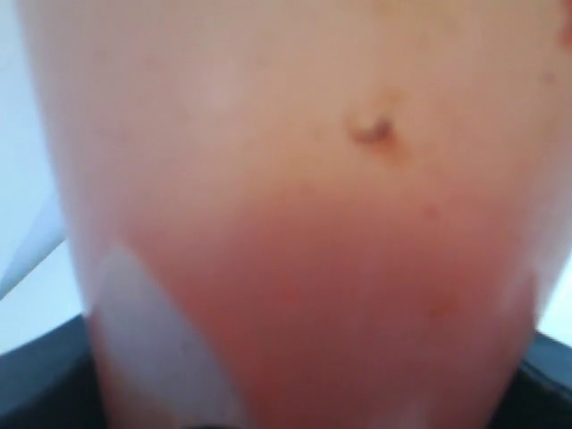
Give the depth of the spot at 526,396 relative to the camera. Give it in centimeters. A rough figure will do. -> 7 centimeters
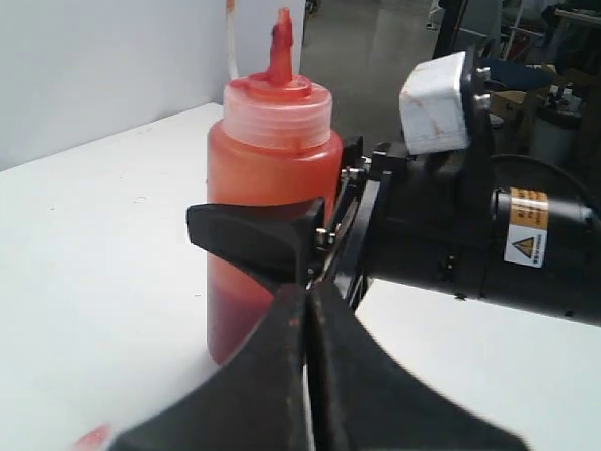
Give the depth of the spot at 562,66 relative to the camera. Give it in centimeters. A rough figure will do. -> 381 centimeters
